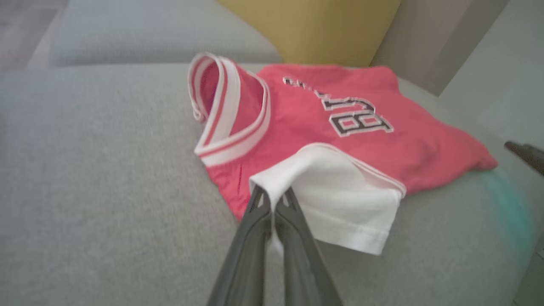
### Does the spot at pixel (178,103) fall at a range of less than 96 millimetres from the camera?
no

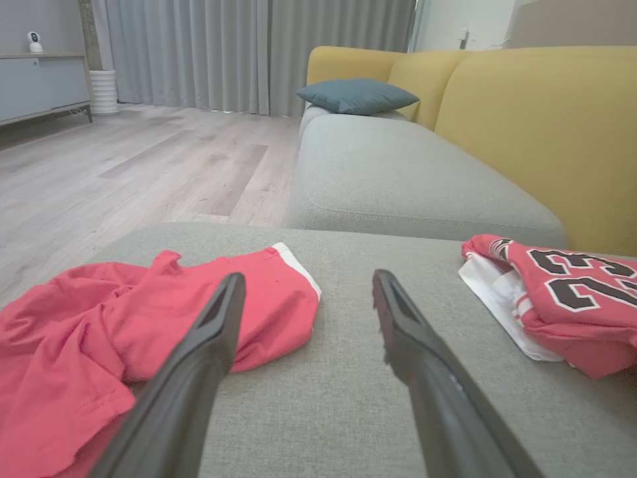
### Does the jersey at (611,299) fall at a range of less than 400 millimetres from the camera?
yes

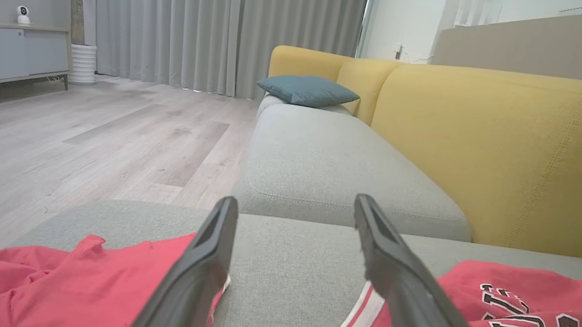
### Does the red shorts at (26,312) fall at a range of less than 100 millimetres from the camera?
no

